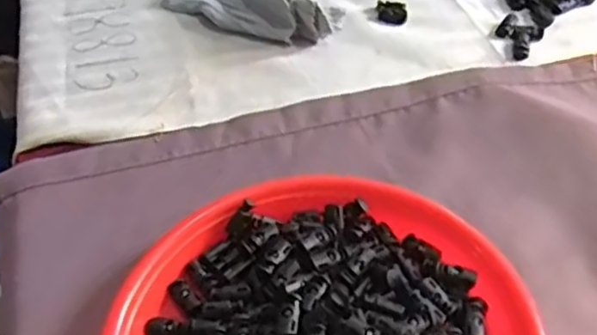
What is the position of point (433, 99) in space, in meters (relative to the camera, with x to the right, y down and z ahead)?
(0.111, -0.056, 0.562)

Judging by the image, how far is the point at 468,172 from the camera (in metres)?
0.52

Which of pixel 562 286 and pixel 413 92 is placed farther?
pixel 413 92

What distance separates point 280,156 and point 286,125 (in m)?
0.03

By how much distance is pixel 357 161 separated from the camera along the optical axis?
1.763 feet

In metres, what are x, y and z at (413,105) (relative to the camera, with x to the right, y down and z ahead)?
(0.095, -0.051, 0.563)

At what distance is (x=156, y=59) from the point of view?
638mm

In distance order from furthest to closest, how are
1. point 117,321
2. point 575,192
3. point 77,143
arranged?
point 77,143 → point 575,192 → point 117,321

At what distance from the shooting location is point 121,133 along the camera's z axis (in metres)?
0.57

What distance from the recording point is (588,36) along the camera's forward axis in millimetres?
628

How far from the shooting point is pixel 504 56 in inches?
24.15

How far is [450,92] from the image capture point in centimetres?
56.3

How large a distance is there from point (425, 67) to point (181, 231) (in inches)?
10.98

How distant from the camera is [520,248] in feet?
1.54

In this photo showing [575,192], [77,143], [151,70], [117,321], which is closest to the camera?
[117,321]

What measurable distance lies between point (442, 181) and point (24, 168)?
12.96 inches

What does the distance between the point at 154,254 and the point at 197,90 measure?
198mm

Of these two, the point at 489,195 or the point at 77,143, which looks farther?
the point at 77,143

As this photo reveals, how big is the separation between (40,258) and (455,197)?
303 millimetres

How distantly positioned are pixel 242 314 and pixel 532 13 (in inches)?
16.33

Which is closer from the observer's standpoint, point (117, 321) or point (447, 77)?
point (117, 321)

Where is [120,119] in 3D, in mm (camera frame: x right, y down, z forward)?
(-153, -41, 579)

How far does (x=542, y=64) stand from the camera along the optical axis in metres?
0.60
